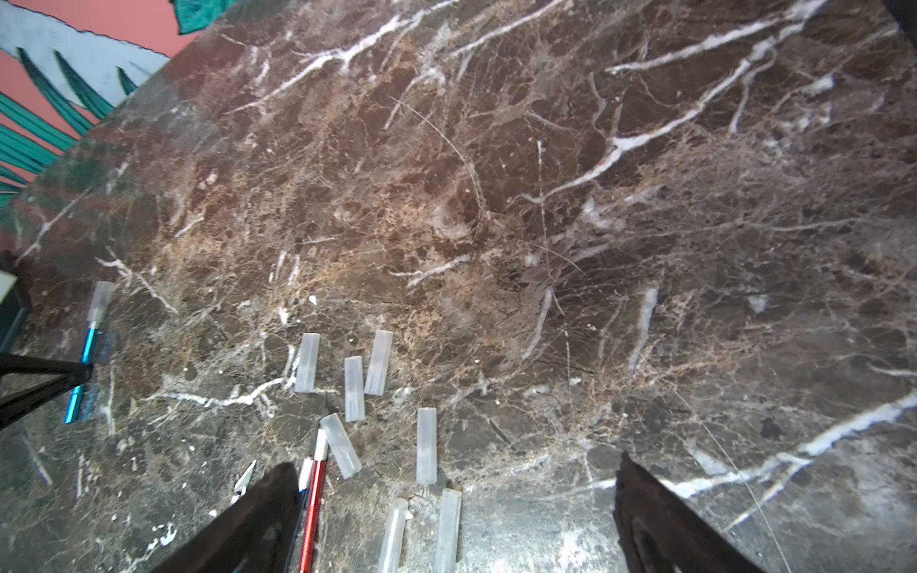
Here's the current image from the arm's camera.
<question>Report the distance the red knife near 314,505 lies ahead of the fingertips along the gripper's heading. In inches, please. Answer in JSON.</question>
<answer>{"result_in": 3.0}</answer>
